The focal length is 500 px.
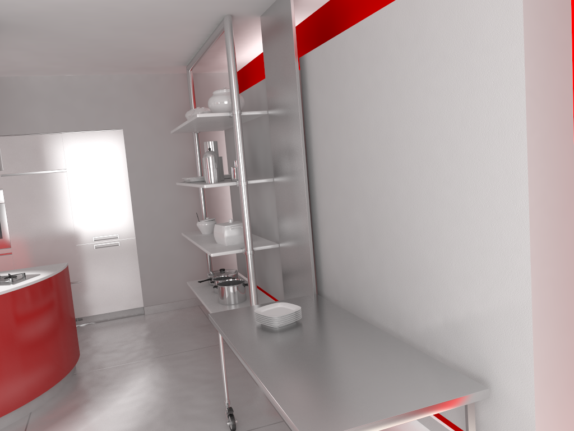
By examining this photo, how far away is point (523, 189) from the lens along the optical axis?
1605 mm

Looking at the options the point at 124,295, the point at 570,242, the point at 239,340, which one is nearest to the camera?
the point at 570,242

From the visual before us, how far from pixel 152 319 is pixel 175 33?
116 inches

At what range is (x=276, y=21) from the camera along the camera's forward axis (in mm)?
3295

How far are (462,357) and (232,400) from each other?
1.83 metres

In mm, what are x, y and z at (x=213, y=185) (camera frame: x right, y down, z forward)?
(-536, -220, 3642)

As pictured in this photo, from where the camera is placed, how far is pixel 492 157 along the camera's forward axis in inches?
67.5

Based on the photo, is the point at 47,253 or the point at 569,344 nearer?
the point at 569,344

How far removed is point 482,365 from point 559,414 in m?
0.29

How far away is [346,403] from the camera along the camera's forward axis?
177cm

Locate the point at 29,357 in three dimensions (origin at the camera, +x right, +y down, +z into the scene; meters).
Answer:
(-1.74, 0.96, 3.36)

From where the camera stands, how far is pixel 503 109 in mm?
1645

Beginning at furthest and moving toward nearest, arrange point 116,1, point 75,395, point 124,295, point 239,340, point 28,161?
point 124,295 > point 28,161 > point 75,395 > point 116,1 > point 239,340

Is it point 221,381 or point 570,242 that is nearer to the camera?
point 570,242

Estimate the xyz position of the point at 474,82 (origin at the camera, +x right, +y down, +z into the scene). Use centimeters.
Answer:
(66, -47, 175)

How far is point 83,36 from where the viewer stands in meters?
3.72

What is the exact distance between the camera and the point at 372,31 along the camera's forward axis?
2.34m

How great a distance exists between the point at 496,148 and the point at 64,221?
4.60 meters

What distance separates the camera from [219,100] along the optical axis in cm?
376

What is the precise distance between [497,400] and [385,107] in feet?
4.31

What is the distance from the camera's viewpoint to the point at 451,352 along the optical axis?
6.74 feet

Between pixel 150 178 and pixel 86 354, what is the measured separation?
194cm

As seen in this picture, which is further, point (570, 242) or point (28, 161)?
point (28, 161)
